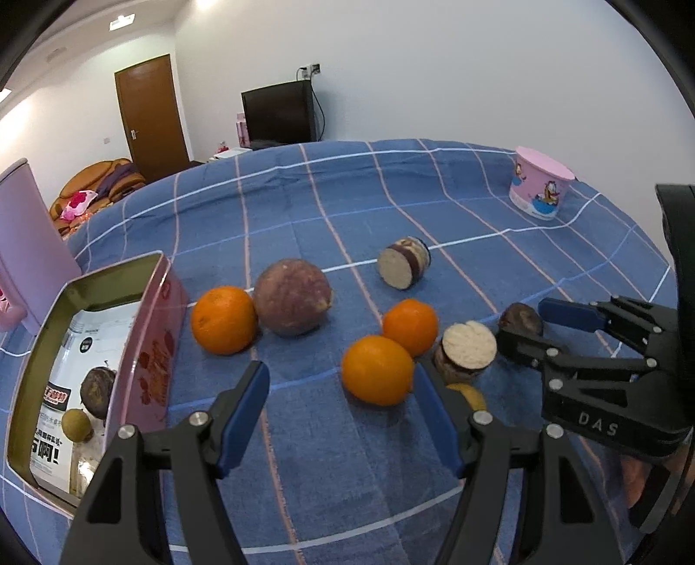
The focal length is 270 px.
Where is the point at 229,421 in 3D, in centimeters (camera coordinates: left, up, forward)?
(3.5, -4.0, 7.3)

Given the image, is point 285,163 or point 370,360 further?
point 285,163

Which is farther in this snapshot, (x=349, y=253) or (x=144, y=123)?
(x=144, y=123)

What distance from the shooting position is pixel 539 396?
126 millimetres

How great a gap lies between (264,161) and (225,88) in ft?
8.42

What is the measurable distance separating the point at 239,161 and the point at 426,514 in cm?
38.8

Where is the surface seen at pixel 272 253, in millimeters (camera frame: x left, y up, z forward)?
(63, 41, 240)

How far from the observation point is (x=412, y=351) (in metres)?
0.14

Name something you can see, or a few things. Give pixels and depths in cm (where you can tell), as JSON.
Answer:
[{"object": "dark fruit", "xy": [98, 385]}, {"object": "orange", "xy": [377, 370], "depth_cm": 12.3}, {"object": "large purple fruit", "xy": [292, 297], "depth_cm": 14.7}, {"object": "pink tin", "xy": [150, 330], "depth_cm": 13.5}, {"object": "small yellow fruit", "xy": [471, 396]}]

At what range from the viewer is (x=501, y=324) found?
0.15 metres

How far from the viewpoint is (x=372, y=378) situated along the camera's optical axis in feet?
0.40

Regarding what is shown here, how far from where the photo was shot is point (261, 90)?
1302 millimetres

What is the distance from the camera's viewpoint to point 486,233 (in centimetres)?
25.6

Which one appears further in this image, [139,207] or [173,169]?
[173,169]

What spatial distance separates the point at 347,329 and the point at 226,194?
23.2 cm

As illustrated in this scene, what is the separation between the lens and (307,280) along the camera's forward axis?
15.2 cm

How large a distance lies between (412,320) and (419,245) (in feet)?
0.24

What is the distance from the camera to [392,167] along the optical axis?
0.32 meters
